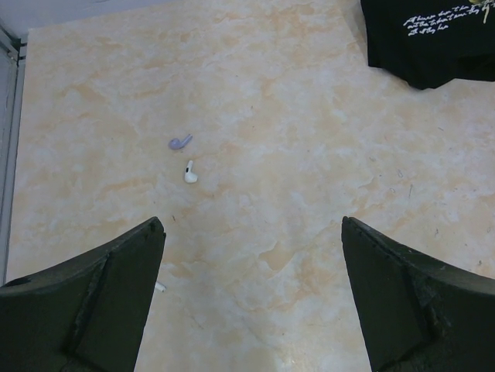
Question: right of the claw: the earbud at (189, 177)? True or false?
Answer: False.

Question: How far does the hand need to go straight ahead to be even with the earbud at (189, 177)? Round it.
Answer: About 7 in.

